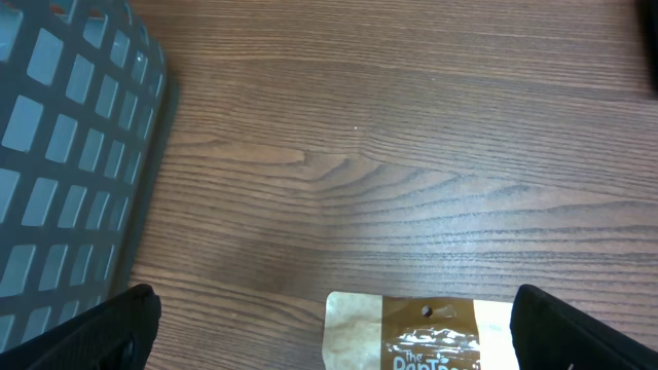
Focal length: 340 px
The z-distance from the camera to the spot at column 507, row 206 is 10.5 in.
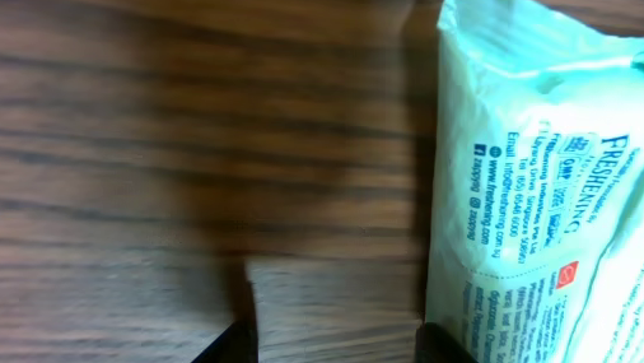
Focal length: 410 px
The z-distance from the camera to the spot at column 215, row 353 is 2.9 in.
